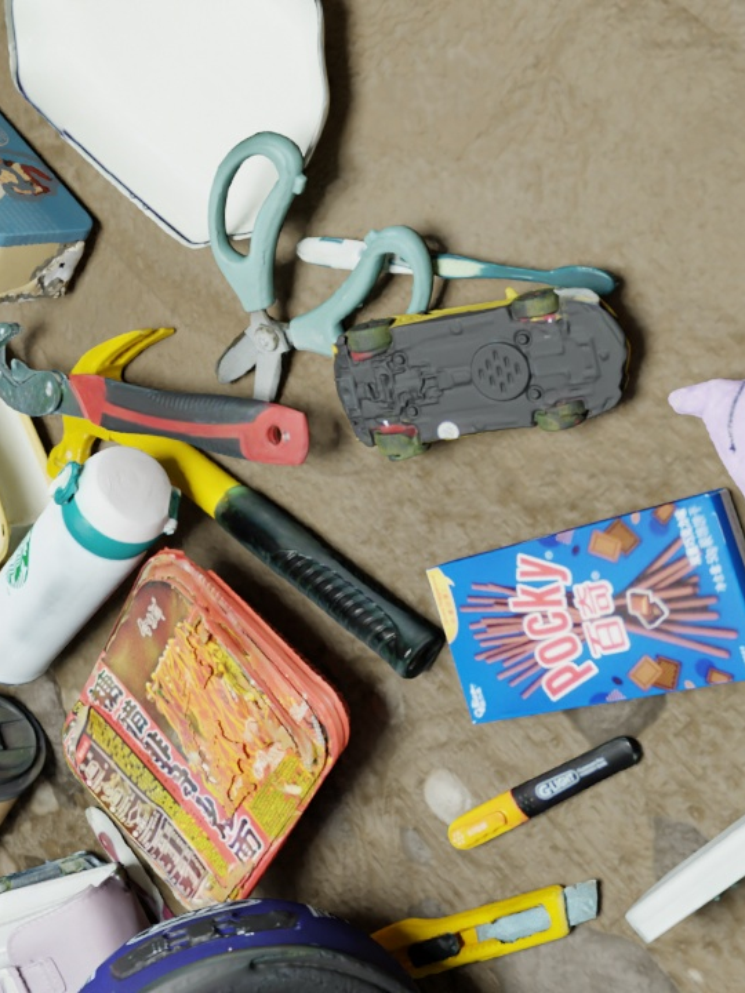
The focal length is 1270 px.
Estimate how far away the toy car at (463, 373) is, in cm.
62.2
